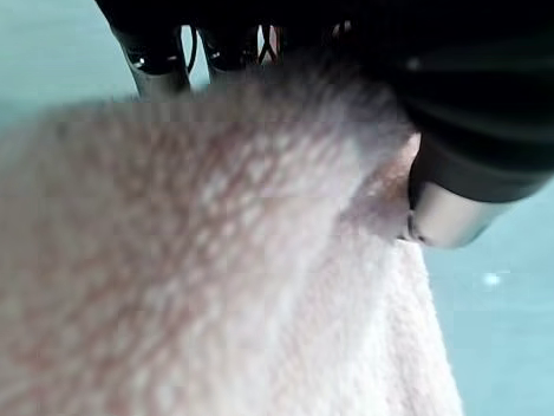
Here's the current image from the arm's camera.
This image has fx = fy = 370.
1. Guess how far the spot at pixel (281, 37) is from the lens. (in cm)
approximately 9.5 cm
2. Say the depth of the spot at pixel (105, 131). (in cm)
approximately 8.9 cm
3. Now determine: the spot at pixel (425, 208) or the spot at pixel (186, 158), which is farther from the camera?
the spot at pixel (425, 208)
